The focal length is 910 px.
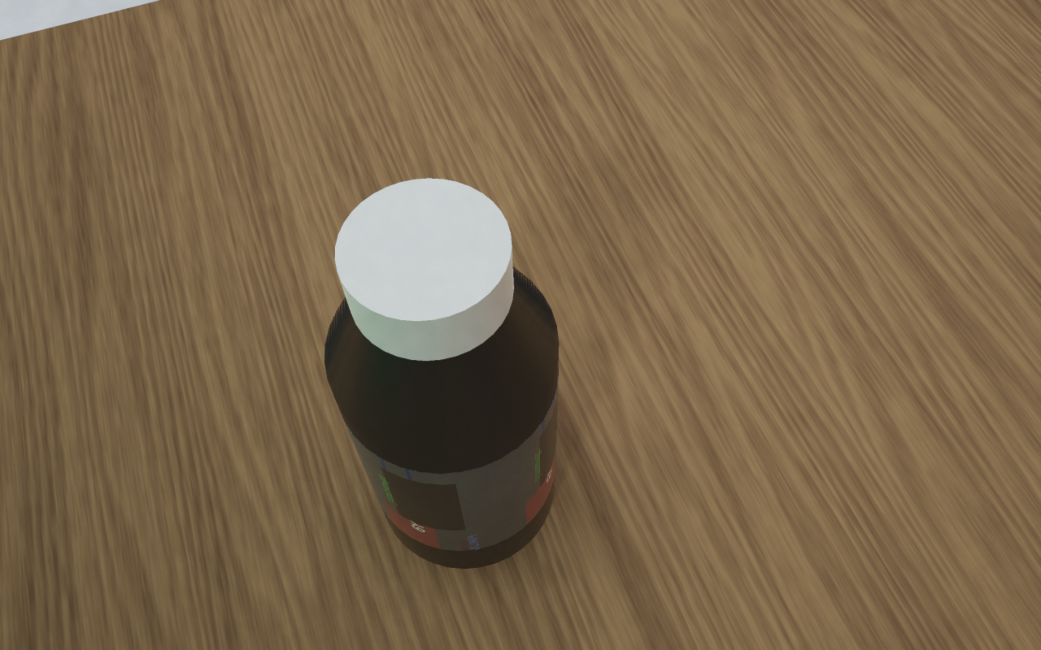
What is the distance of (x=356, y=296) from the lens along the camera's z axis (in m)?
0.148

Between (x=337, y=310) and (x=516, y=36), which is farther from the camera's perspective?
(x=516, y=36)

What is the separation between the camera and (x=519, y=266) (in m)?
0.281

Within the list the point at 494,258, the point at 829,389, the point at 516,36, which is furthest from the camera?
the point at 516,36

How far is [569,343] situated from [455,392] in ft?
0.352

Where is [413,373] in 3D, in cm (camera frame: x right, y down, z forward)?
(-1.9, 0.9, 16.0)

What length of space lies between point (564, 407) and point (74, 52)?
232mm

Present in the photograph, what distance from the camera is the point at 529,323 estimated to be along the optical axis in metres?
0.170

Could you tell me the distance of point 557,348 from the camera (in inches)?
7.07

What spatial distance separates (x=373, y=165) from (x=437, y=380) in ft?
0.528

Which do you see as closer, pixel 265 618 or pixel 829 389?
pixel 265 618

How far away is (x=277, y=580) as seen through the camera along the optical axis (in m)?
0.231

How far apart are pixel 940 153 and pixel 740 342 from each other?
0.104 metres

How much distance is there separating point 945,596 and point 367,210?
0.173 meters

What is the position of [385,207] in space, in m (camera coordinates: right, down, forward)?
(-0.023, -0.021, 0.158)

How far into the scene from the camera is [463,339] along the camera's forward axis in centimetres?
15.4

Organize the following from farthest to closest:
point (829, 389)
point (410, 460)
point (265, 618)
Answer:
point (829, 389) → point (265, 618) → point (410, 460)

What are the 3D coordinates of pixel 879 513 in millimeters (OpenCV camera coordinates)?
(94, 49, 237)

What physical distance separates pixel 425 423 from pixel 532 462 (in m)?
0.036

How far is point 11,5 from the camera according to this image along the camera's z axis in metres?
1.538

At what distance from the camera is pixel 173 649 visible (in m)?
0.223

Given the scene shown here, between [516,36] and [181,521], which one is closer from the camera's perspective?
[181,521]

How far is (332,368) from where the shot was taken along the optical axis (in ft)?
0.574
